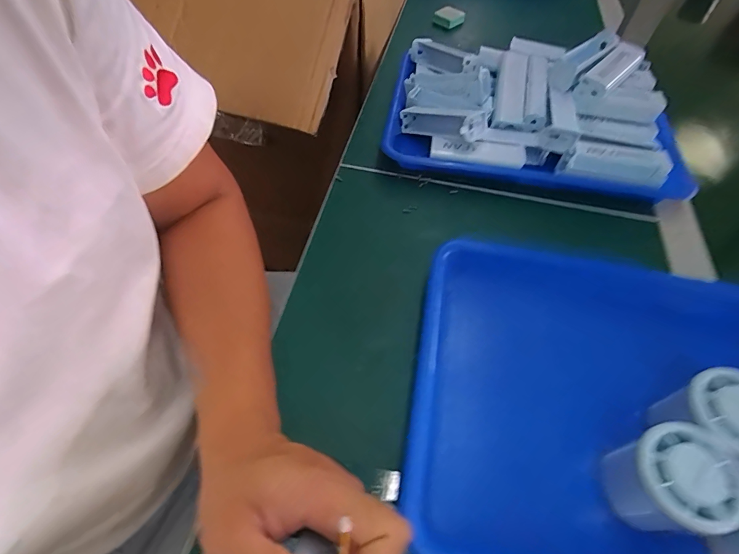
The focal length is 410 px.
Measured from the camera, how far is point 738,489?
9.03 inches

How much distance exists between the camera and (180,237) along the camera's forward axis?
0.313m

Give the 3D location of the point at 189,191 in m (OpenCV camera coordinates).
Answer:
(-0.141, -0.067, 0.320)

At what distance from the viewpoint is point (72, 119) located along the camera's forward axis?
20.5 cm

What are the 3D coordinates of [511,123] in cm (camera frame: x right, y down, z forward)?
(16.0, -17.3, 46.0)

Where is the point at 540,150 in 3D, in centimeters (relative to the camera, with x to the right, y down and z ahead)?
(19.0, -14.0, 45.3)

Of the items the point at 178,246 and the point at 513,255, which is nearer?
the point at 178,246

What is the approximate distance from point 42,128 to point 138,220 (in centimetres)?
8.4

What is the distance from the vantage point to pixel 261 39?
49.2 centimetres

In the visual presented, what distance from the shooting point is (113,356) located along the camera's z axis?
273 mm

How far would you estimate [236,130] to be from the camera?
1.616 feet

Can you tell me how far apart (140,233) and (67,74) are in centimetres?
10.4

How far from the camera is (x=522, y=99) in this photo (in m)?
0.480

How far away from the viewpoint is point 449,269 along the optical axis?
14.27 inches

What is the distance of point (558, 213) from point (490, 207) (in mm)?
73

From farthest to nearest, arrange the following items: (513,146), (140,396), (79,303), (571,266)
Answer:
(513,146)
(571,266)
(140,396)
(79,303)

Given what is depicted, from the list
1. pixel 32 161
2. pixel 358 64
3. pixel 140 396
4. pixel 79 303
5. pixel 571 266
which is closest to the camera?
pixel 32 161

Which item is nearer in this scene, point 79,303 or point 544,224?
point 79,303

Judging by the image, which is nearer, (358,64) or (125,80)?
(125,80)

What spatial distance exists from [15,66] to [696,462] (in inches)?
15.74

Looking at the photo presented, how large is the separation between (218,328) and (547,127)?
0.389 metres

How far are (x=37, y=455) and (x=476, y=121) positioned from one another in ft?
1.471

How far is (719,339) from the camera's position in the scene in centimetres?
34.6
